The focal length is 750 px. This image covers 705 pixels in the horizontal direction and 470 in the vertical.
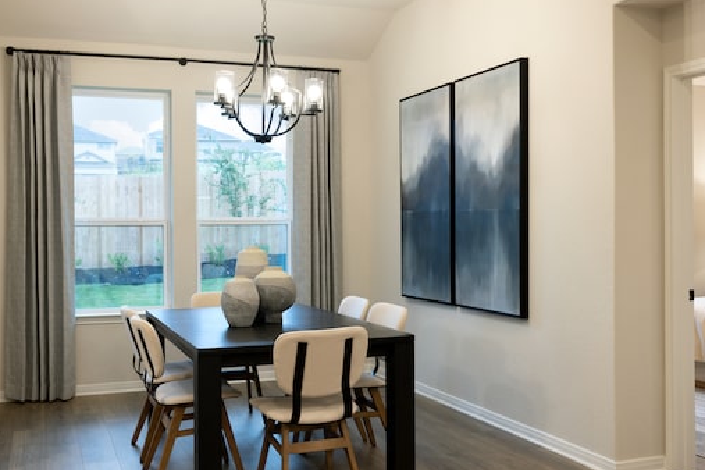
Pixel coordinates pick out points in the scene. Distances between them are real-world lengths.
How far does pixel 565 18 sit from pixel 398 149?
2.11 metres

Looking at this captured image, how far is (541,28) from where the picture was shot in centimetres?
424

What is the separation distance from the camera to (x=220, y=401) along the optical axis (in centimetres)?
329

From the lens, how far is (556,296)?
13.6 feet

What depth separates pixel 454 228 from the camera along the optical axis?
16.7 feet

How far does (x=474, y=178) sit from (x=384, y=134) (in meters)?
1.56

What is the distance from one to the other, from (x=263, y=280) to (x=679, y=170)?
7.10 ft

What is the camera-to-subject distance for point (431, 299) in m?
5.40

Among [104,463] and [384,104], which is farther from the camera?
[384,104]

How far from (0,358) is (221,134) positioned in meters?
2.41

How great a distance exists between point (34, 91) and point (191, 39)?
1.24 metres

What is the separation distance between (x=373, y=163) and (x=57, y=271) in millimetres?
2694

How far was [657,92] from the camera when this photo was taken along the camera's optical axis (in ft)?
12.6

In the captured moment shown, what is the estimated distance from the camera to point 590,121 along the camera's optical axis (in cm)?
389

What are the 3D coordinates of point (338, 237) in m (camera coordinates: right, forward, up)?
(-0.12, 6.35, -0.02)

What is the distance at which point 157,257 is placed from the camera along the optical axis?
6.02m

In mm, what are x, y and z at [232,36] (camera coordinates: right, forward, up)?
(-945, 5932, 1565)

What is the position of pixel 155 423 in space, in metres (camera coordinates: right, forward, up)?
(-1.01, 3.83, -0.97)

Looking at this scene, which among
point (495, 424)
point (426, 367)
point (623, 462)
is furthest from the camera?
point (426, 367)

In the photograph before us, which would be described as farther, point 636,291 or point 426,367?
point 426,367

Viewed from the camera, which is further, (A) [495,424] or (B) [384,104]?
(B) [384,104]

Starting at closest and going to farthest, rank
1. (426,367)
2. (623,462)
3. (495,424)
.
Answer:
(623,462), (495,424), (426,367)

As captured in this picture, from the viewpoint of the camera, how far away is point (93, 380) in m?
5.71
